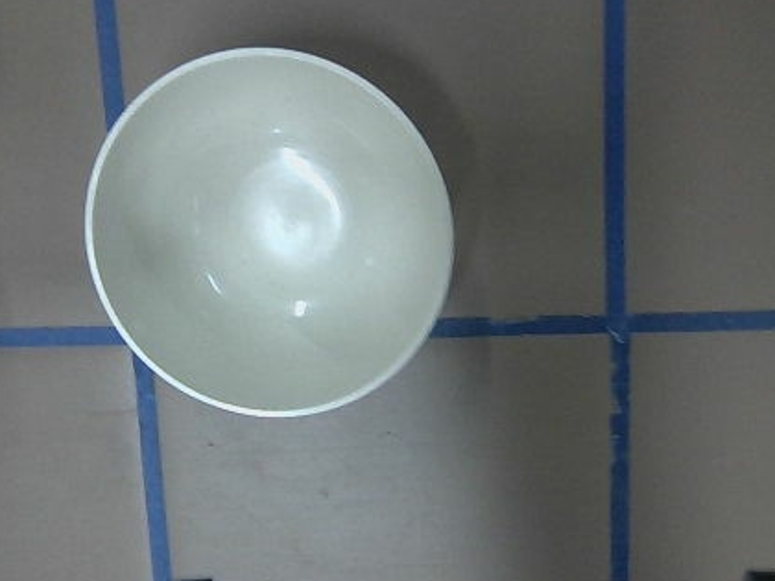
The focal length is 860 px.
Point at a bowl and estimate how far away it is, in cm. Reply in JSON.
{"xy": [268, 209], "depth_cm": 42.1}
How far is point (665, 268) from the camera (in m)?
0.427
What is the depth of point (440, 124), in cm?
41.7
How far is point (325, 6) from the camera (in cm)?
40.8
